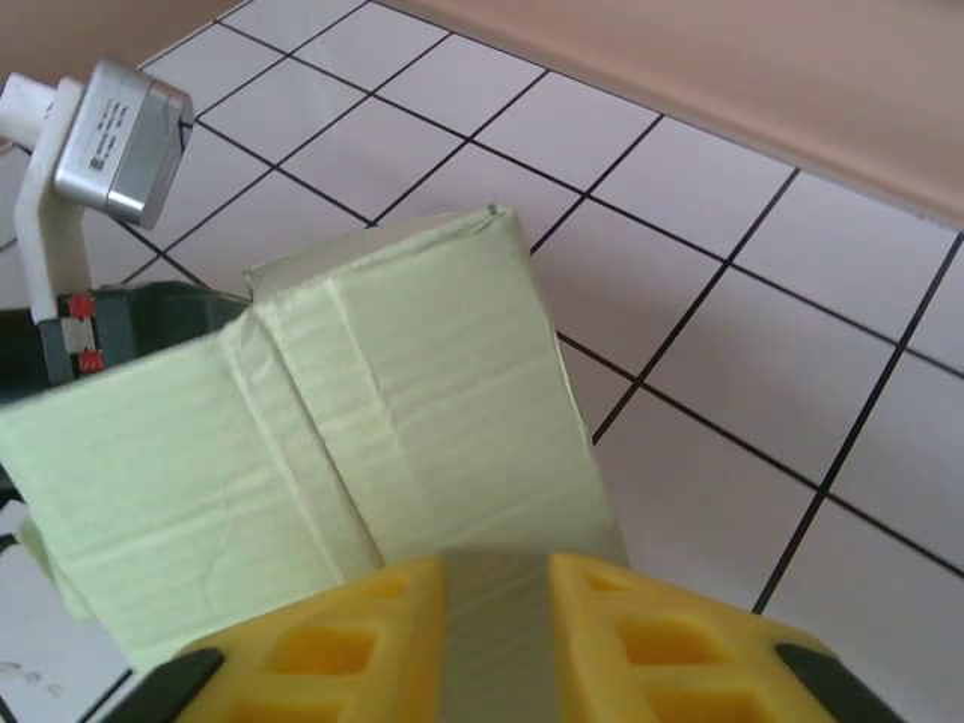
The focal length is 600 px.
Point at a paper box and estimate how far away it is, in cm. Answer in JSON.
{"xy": [380, 417], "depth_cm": 8.9}
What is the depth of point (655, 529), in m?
0.275
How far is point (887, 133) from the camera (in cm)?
36.6
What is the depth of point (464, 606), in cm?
9.4
